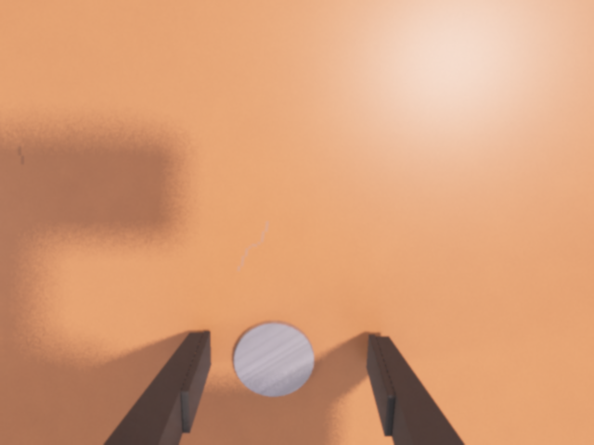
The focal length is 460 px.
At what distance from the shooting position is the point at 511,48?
0.100 metres

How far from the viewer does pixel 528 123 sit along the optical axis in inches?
4.09

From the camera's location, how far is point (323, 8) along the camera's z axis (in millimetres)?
97

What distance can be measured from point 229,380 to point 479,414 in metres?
0.066

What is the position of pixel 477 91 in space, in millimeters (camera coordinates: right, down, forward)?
(40, -29, 102)

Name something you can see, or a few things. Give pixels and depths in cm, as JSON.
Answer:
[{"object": "coin", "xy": [274, 358], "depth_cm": 11.2}]

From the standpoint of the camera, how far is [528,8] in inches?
3.88

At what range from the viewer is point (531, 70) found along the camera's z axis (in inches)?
3.99

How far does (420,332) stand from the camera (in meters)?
0.114

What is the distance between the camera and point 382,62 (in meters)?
0.100

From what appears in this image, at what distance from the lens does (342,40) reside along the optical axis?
9.9 cm

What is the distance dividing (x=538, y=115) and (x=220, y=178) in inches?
2.89

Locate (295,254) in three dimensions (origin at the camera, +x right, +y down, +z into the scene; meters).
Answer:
(0.000, 0.008, 0.109)

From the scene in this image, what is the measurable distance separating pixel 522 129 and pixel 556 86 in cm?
1.1

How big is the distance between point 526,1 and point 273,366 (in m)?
0.100
